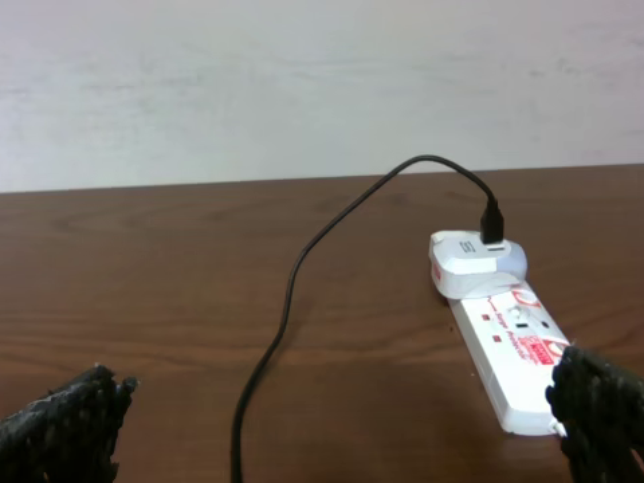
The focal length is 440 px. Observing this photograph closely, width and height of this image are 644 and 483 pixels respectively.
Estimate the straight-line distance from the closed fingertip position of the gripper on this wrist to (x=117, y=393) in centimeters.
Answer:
4.5

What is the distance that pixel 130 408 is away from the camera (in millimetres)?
296

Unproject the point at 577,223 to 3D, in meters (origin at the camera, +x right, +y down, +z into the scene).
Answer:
(0.282, -0.020, 0.478)

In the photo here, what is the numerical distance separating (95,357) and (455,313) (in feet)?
0.943

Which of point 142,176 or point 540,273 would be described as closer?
point 540,273

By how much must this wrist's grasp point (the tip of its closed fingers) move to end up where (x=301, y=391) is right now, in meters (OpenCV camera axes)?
(-0.014, 0.069, 0.207)

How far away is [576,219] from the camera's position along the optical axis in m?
0.484

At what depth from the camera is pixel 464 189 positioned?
56.3 centimetres

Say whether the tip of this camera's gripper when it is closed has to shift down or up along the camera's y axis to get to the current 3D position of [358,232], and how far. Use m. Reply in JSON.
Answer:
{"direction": "up", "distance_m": 0.044}

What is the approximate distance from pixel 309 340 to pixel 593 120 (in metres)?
0.508

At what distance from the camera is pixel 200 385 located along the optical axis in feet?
1.018

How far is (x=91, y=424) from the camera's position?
85 mm

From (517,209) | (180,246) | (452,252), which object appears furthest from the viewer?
(517,209)

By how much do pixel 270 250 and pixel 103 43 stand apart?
0.340 metres

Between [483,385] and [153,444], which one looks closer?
[153,444]

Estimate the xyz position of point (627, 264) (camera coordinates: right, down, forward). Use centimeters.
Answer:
(28.8, 2.2, 40.8)

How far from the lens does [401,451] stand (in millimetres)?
260

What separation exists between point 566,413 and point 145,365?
0.312 meters

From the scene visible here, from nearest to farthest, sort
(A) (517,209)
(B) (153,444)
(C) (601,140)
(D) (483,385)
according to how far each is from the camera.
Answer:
(B) (153,444) < (D) (483,385) < (A) (517,209) < (C) (601,140)

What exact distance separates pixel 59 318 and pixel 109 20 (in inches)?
14.34

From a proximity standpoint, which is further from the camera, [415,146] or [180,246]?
[415,146]

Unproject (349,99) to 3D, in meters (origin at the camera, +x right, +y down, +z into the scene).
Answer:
(0.036, -0.186, 0.571)

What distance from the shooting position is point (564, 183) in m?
0.569

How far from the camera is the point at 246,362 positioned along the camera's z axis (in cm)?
32.7

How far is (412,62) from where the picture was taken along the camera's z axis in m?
0.547

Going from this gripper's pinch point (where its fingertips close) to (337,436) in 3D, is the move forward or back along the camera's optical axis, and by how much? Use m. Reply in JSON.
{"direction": "forward", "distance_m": 0.176}

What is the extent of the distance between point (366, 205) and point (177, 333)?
0.912 ft
